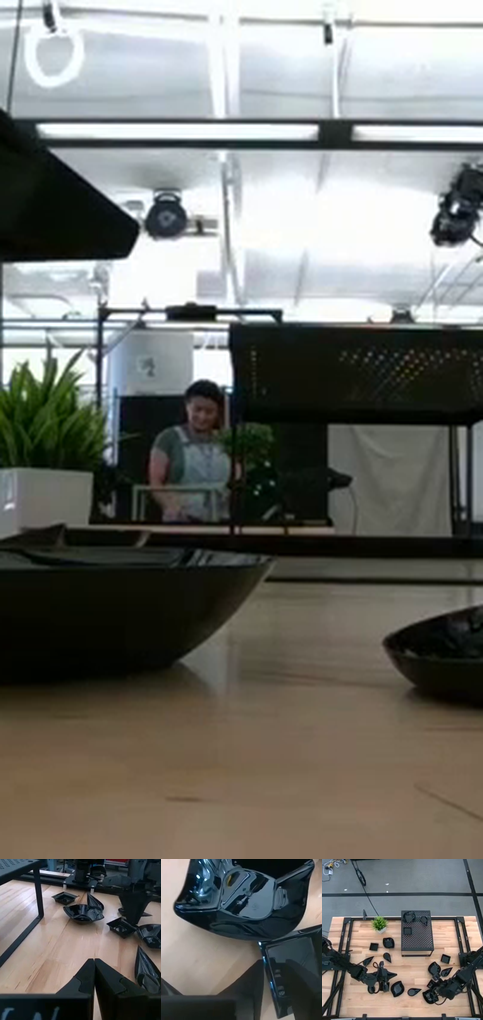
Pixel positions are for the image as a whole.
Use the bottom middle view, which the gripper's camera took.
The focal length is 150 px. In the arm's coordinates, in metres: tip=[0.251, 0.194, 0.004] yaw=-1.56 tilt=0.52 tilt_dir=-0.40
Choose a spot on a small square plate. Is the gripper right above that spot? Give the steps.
Small square plate: at (304, 957)
Spot straight below the gripper: (276, 964)
Offset right in the picture ~ 0.024 m
Offset up in the picture ~ 0.006 m
Picture right, in the arm's axes = (cos(yaw), sin(yaw)) = (cos(-1.56), sin(-1.56)) = (0.011, -1.000)
Picture up, in the arm's axes = (-sin(yaw), cos(yaw)) = (1.000, 0.011)
Move = offset right * picture right + offset up * picture up = 0.024 * (0.011, -1.000) + 0.006 * (1.000, 0.011) = (0.006, -0.024) m
Goal = tip + move = (0.251, 0.194) + (0.006, -0.024) = (0.257, 0.170) m
Length of the move = sqrt(0.006**2 + (-0.024)**2) = 0.025 m
Lined up (within 0.02 m)? 0.025 >= 0.02, so no
